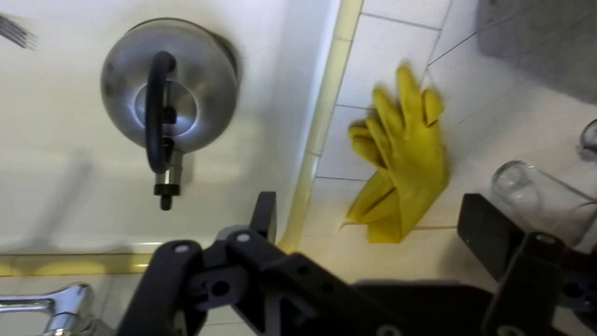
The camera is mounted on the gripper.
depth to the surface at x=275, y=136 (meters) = 0.456
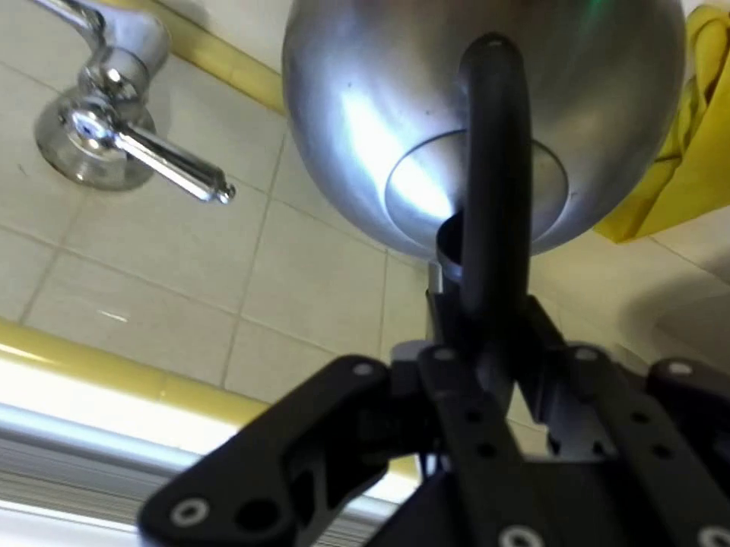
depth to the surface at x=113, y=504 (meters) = 0.372
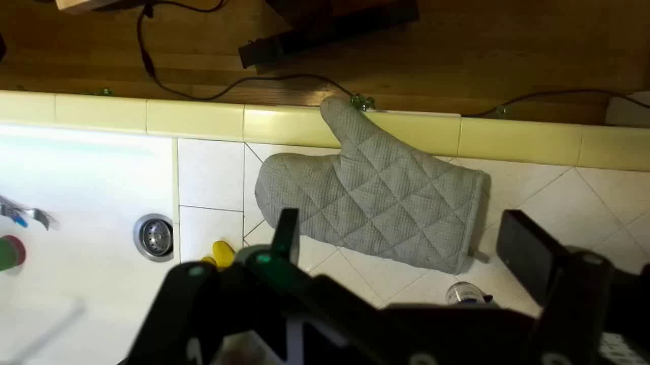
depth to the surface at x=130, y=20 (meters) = 1.469
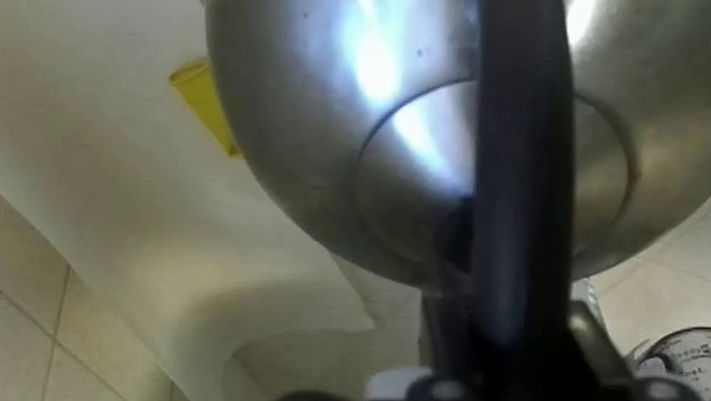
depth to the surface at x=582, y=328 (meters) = 0.153
